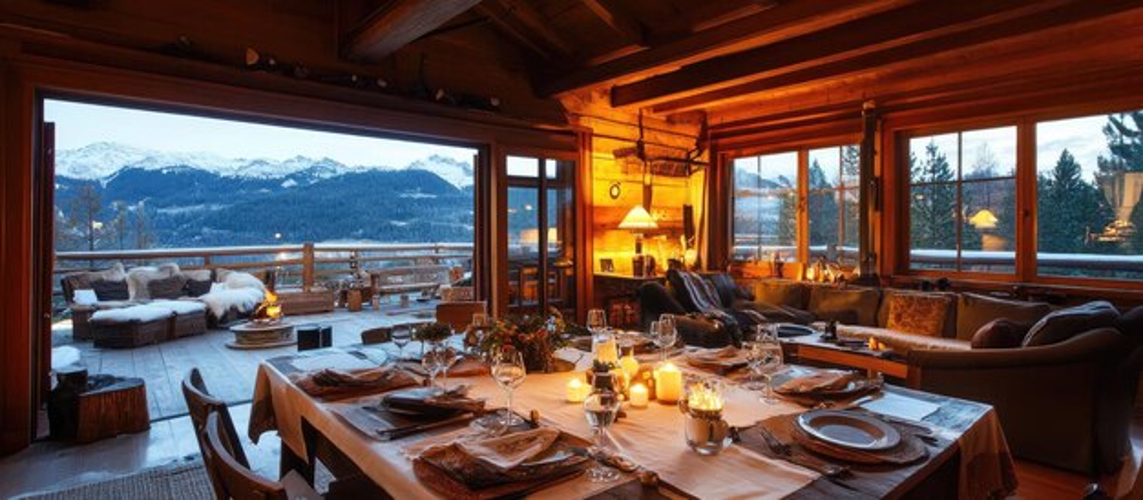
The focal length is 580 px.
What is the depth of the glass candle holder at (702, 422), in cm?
132.5
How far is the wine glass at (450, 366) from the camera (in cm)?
177.3
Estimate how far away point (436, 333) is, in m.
2.082
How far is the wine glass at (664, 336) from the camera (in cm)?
200.4
